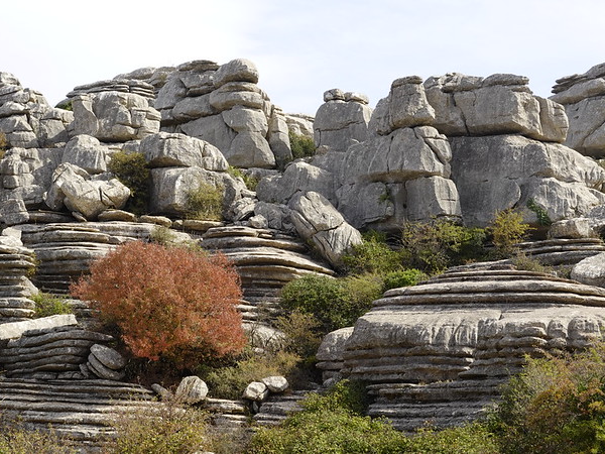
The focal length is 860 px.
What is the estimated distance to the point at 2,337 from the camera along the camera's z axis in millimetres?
27585

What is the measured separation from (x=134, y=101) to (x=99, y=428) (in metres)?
29.4

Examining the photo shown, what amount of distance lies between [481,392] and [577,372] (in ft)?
13.3

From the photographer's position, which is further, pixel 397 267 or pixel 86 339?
pixel 397 267

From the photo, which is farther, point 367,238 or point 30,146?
point 30,146

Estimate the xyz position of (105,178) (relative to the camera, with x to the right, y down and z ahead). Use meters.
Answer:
(-9.32, -2.31, 40.27)

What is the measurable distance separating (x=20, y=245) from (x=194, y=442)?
1694 cm

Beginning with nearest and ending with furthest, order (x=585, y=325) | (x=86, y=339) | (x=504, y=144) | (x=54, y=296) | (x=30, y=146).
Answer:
1. (x=585, y=325)
2. (x=86, y=339)
3. (x=54, y=296)
4. (x=504, y=144)
5. (x=30, y=146)

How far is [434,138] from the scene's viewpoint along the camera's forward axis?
126 feet

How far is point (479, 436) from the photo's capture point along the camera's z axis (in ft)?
58.4

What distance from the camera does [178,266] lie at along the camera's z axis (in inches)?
1047

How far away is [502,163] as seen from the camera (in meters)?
38.7

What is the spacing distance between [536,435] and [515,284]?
8685 mm

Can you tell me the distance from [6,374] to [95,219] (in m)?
12.4

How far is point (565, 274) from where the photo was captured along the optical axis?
30.2m

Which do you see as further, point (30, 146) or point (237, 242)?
point (30, 146)

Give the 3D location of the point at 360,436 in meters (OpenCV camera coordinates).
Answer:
(1.28, 4.63, 19.05)

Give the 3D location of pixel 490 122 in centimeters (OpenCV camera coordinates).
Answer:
(861, -478, 3977)

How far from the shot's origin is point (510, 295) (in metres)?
24.2

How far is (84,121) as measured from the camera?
47.3 m

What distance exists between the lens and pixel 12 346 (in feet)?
90.3

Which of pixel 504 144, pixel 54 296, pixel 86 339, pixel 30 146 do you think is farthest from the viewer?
pixel 30 146

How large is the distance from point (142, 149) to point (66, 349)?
1701 cm
